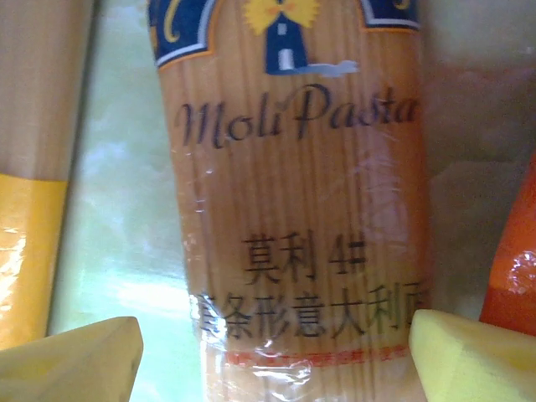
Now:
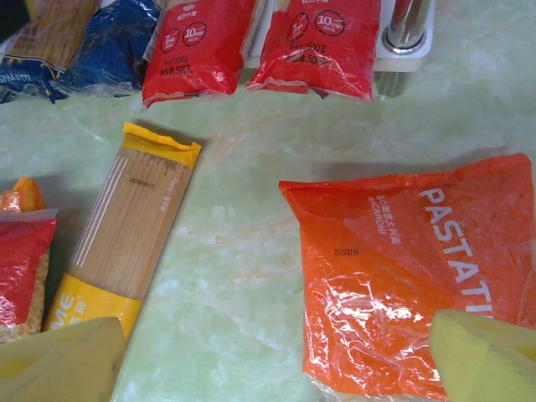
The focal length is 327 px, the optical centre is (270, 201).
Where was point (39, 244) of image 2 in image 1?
out of view
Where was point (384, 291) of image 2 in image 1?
out of view
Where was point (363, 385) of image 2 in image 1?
out of view
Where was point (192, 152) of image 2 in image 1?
out of view
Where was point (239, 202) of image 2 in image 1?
out of view
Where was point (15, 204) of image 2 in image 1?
out of view
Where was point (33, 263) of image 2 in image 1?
out of view
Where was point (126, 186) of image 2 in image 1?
out of view
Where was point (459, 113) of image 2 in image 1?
out of view
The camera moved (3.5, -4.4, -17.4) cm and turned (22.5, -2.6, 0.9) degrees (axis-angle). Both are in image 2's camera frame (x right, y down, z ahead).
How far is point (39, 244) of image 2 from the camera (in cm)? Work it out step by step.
Match in image 1: out of view, so can't triangulate
Estimated depth ≈ 26.9 cm
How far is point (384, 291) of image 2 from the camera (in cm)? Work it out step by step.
Match in image 1: out of view, so can't triangulate
Estimated depth ≈ 20.3 cm
